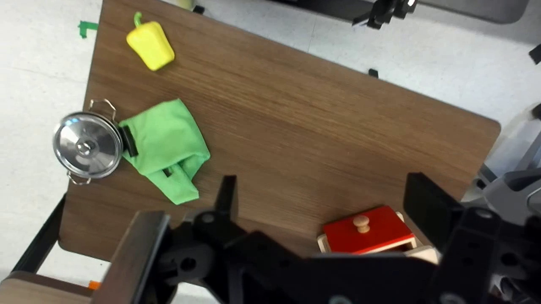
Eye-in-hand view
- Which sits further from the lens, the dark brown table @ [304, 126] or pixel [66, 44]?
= pixel [66, 44]
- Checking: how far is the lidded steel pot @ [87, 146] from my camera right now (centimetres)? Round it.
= 47
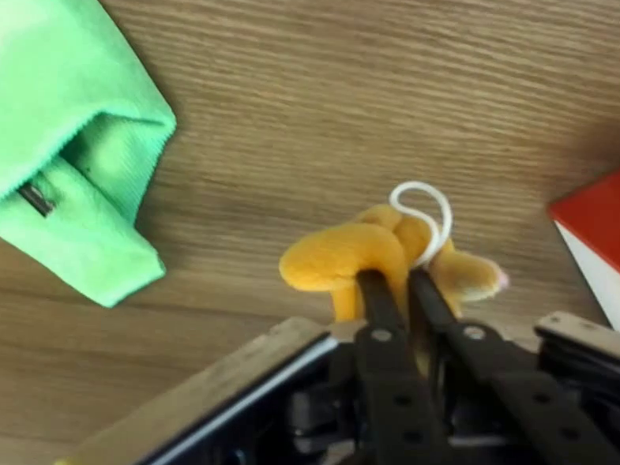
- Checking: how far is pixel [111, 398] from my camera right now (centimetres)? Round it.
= 33
